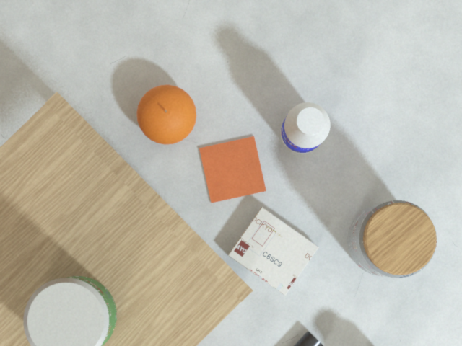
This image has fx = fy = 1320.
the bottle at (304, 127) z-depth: 1.43 m
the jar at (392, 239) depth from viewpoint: 1.41 m
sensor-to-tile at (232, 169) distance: 1.56 m
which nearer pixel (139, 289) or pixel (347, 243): pixel (139, 289)
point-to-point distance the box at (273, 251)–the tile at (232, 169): 0.11 m
